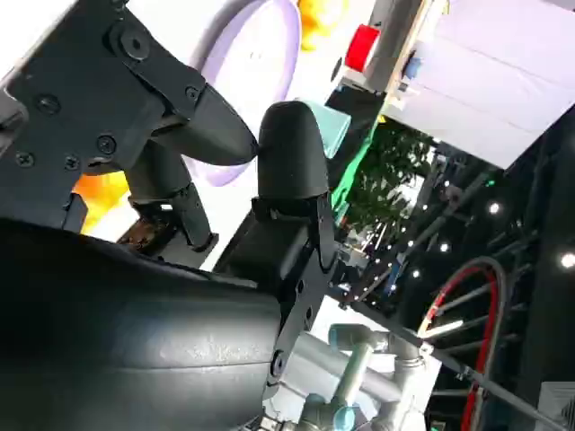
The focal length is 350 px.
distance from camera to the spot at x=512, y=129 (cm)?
approx. 230.8 centimeters
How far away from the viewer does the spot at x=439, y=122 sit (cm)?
approx. 251.6 centimeters
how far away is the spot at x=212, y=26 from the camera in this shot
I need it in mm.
approx. 271 millimeters
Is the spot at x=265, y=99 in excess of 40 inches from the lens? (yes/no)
no
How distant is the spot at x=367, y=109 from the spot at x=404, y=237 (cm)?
approx. 455.4 centimeters
